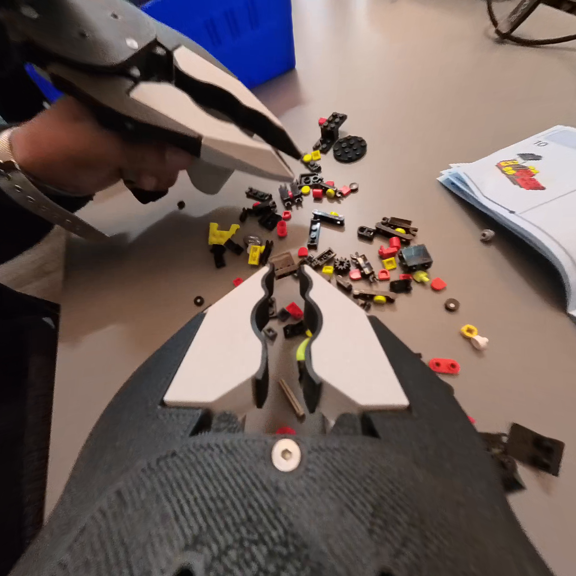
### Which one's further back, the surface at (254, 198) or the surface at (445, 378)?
the surface at (254, 198)

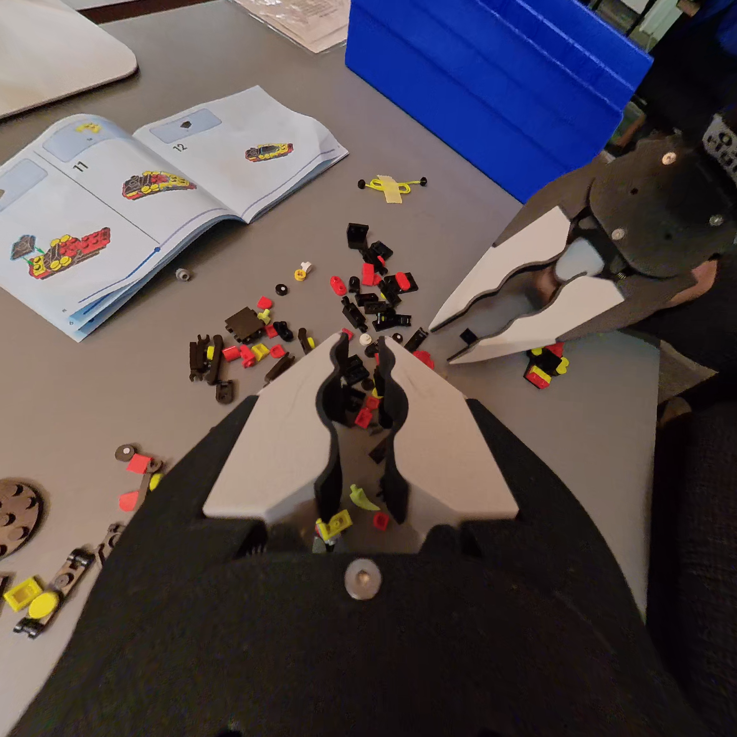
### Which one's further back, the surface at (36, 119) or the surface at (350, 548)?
the surface at (36, 119)

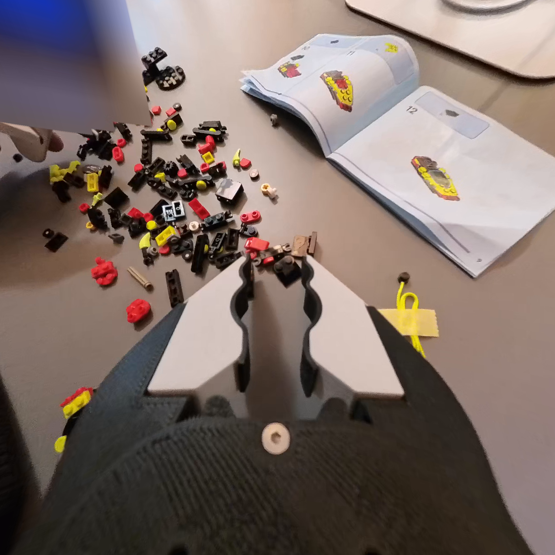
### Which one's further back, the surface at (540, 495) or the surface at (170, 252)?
the surface at (170, 252)

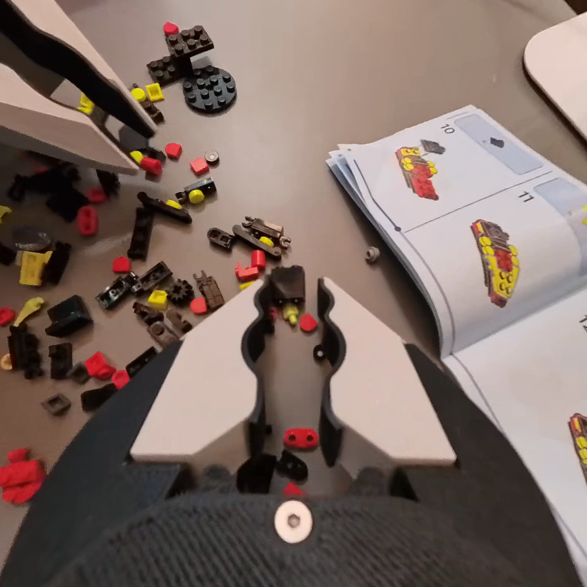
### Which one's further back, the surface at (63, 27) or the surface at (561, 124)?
the surface at (561, 124)

